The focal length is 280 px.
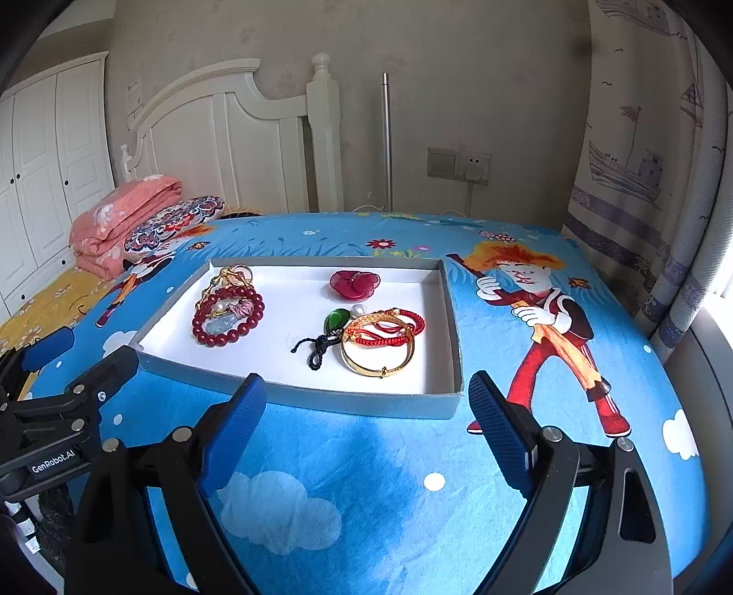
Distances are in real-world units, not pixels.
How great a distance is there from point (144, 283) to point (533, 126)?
3.000 ft

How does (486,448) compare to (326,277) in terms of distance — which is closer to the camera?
(486,448)

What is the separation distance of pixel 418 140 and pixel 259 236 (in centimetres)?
52.1

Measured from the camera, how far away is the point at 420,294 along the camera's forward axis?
0.286 m

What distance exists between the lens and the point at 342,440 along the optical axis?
0.551 feet

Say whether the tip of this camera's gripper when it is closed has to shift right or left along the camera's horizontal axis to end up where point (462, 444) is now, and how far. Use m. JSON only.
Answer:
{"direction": "right", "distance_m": 0.060}

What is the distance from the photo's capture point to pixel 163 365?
7.43 inches

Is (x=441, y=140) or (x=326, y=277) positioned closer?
(x=326, y=277)

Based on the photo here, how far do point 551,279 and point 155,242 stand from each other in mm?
893

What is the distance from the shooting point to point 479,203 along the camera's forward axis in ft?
2.350

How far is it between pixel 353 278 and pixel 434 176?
589 millimetres

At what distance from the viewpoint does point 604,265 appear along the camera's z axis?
14.30 inches

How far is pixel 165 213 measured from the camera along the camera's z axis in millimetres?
737

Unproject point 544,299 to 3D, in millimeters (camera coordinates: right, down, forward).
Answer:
(203, -4, 281)

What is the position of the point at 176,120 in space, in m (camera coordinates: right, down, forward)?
(-0.838, -0.797, 0.821)

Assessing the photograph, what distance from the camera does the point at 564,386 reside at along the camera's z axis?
0.606 ft

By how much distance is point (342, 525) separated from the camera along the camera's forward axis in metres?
0.122

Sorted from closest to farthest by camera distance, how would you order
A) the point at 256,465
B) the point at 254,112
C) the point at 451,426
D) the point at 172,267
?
the point at 256,465
the point at 451,426
the point at 172,267
the point at 254,112

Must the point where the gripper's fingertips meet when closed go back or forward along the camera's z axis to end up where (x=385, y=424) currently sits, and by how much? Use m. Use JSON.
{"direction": "forward", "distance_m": 0.048}

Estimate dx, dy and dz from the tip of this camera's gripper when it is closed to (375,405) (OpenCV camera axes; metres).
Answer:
(0.004, 0.028, 0.039)

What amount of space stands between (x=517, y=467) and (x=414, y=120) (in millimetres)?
802

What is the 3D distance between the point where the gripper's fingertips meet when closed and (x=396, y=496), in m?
0.078

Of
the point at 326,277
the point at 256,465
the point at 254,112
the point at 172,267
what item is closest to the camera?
the point at 256,465

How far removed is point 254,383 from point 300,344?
0.452ft

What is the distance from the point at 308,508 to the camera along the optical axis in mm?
130

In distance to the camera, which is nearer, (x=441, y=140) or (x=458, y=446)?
(x=458, y=446)

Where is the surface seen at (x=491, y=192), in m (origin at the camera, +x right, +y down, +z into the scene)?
(0.340, -0.305, 0.686)
